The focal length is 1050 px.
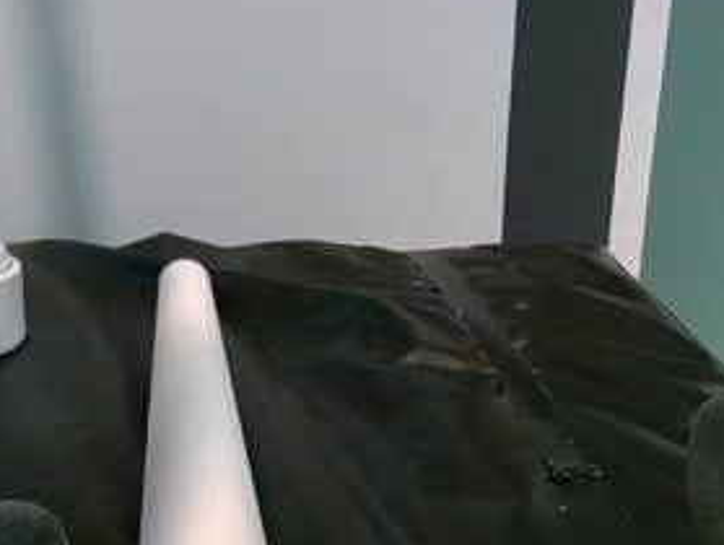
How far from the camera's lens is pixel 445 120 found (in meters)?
0.673

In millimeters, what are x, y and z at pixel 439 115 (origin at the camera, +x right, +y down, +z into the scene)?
(47, -97, 671)

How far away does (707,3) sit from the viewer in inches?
27.42

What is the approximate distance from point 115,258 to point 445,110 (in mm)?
225

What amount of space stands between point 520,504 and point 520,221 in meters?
0.361

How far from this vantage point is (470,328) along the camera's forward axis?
555mm

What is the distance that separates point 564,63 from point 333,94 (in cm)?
14.8

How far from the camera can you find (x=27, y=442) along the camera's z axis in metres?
0.380

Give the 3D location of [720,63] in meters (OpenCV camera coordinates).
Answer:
(0.230, -0.134, 0.711)

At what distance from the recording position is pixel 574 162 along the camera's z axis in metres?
0.700

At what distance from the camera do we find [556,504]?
0.373 m

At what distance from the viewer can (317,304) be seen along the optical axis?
1.795 ft

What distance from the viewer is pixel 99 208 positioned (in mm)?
647

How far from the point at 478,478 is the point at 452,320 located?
0.573 ft

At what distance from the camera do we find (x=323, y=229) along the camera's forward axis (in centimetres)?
67.2

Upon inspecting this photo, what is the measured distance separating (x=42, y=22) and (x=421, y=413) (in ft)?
1.141

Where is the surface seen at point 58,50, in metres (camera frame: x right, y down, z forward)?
(-0.181, -0.132, 0.626)
